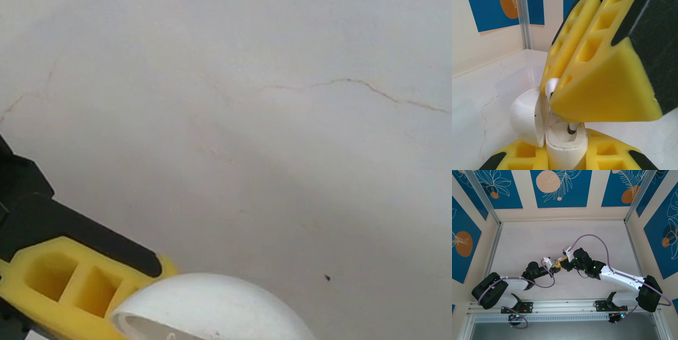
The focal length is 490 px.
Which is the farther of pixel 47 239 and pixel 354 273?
pixel 354 273

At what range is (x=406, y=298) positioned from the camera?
281 mm

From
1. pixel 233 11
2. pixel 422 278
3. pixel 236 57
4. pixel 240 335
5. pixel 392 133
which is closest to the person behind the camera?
pixel 240 335

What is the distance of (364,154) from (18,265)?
0.268m

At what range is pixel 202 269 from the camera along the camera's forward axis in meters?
0.306

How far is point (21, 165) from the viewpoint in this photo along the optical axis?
145 millimetres

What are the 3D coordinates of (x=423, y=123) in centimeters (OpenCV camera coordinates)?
(12.8, -3.0, 34.4)

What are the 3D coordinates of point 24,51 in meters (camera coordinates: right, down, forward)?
(-0.194, -0.115, 0.458)

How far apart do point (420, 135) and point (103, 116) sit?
231mm

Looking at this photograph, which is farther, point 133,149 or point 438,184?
point 133,149

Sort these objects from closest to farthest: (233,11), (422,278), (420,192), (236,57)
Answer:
(422,278) → (420,192) → (236,57) → (233,11)

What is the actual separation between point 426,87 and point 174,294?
312 millimetres

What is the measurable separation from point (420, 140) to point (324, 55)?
100 mm

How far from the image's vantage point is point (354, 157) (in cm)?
33.6

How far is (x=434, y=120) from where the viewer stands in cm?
34.4

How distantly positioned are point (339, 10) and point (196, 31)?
0.117m

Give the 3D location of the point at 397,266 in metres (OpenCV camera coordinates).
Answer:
(0.096, 0.055, 0.292)

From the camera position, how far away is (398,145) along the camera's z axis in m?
0.337

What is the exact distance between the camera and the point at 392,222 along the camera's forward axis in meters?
0.307

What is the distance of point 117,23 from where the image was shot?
0.455 m

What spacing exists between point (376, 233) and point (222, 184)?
10.1 centimetres

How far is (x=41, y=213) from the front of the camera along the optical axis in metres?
0.115

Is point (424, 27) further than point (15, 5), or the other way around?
point (15, 5)
